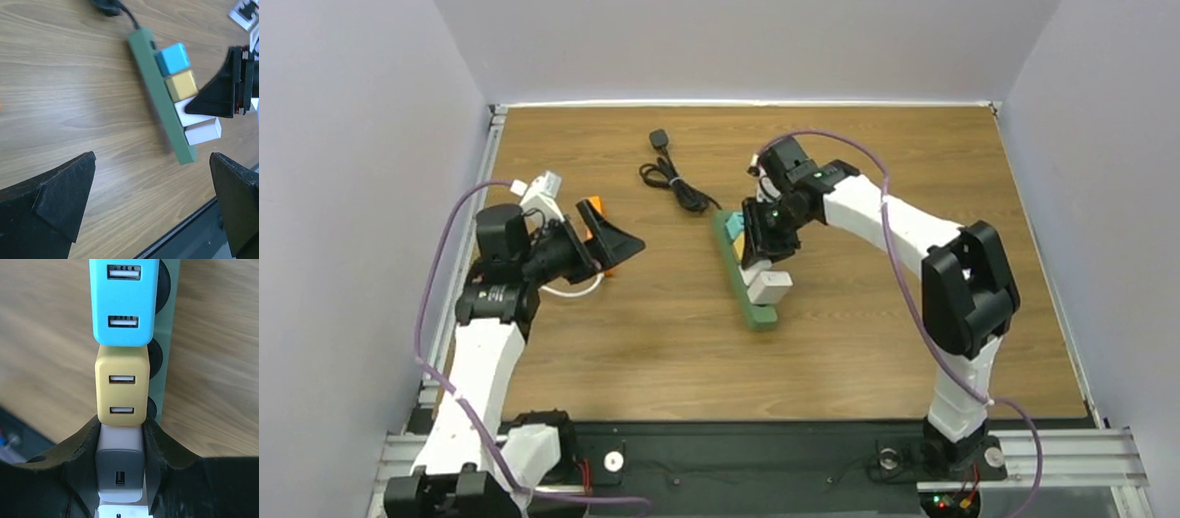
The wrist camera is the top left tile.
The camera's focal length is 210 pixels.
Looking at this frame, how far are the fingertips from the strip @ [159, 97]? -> About 8.5 inches
